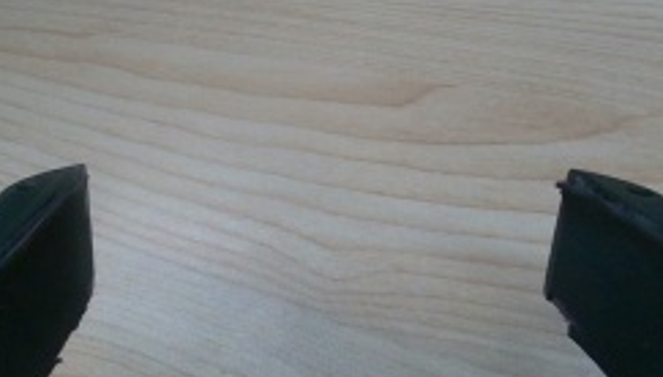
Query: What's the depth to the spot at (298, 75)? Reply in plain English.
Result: I'd say 0.191 m.
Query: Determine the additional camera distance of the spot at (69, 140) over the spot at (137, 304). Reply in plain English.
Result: Close to 0.041 m.
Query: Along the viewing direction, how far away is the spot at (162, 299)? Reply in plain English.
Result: Approximately 0.139 m.
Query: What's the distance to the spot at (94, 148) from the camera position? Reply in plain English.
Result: Looks like 0.176 m.
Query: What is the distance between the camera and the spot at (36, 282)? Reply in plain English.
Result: Around 0.074 m.
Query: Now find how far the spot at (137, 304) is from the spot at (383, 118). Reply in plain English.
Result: roughly 0.086 m
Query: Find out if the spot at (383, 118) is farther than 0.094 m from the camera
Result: Yep.
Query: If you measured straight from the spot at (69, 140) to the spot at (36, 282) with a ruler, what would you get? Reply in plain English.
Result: 0.117 m
